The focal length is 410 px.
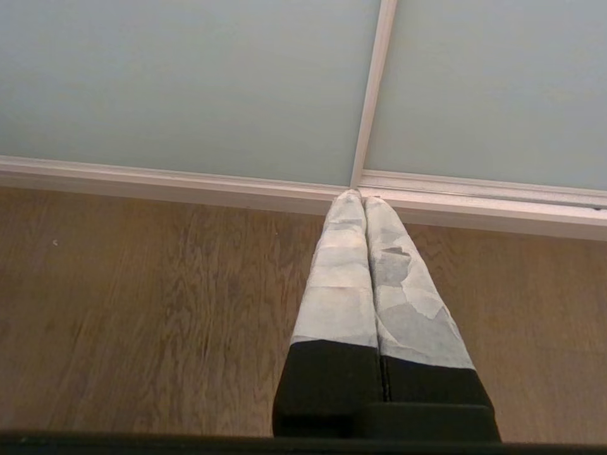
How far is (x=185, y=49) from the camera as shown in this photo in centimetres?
51.2

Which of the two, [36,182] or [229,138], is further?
[36,182]

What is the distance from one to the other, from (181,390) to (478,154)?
0.592m

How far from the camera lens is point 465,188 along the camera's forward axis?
0.691 metres

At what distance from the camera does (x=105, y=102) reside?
0.599m

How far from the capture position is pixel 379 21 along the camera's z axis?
464mm

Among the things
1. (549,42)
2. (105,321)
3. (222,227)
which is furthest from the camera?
(222,227)

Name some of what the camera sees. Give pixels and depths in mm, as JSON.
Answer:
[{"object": "bottom rail", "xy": [105, 180], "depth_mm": 760}]

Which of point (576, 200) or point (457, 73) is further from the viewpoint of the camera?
point (576, 200)

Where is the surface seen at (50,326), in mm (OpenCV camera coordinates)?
(-412, 161, 677)

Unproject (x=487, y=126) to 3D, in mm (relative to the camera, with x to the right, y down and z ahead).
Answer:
(273, -149, 590)

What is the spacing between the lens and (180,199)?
2.548ft

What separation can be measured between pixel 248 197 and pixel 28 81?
1.190 ft

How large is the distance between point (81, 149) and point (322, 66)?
0.454m

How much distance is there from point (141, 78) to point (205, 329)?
39.1 centimetres

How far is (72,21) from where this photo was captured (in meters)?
0.479

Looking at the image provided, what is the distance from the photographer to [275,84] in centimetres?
55.0

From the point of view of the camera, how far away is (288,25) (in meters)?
0.478
